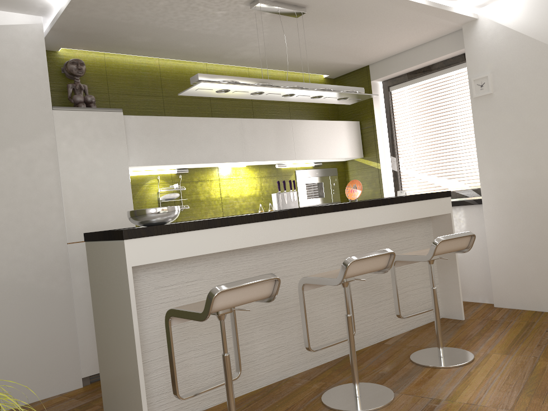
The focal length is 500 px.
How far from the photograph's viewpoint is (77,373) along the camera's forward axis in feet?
11.9

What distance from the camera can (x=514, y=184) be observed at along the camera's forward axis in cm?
440

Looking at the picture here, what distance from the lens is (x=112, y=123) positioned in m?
3.92

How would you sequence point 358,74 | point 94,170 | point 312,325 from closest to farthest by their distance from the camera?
1. point 312,325
2. point 94,170
3. point 358,74

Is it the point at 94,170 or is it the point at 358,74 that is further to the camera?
the point at 358,74

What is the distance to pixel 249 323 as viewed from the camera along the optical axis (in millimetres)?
3209

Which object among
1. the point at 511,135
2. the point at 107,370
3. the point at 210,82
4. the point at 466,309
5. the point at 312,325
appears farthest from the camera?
the point at 466,309

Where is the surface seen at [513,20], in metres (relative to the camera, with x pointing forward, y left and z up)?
(4.29, -2.07, 1.60)

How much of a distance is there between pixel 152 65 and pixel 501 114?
10.6 feet

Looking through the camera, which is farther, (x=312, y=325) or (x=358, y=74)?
(x=358, y=74)

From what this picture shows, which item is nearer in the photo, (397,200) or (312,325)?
(312,325)

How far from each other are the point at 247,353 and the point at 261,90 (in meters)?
1.79

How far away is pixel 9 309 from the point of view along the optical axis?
11.1 feet

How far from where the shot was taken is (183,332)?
292cm

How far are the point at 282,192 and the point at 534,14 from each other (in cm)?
289

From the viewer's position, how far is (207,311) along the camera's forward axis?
2.11 metres

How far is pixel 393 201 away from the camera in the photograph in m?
3.85

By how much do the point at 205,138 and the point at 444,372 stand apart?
110 inches

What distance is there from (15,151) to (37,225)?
54cm

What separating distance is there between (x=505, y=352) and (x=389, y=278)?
101 cm

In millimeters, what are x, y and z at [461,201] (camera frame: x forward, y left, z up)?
(4890, -1846, 36)

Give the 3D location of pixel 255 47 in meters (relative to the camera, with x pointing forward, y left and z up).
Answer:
(4.64, 0.17, 1.48)

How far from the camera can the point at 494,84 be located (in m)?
4.47
